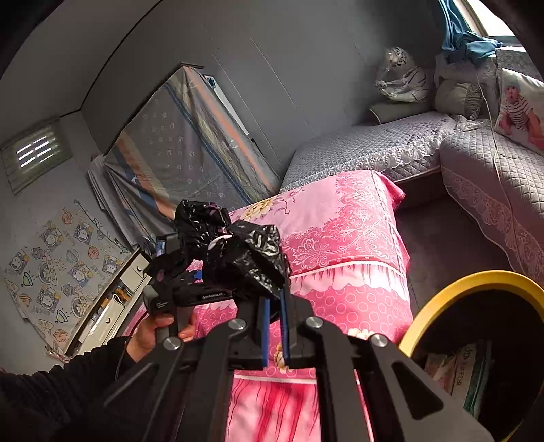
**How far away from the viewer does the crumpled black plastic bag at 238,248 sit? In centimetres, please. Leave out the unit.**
11.0

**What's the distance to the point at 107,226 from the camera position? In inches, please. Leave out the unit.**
84.5

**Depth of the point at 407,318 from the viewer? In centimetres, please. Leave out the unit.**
24.1

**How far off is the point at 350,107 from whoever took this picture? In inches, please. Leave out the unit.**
61.3

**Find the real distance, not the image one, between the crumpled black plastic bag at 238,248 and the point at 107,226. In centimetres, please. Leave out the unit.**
297.1

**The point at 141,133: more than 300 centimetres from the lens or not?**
No.

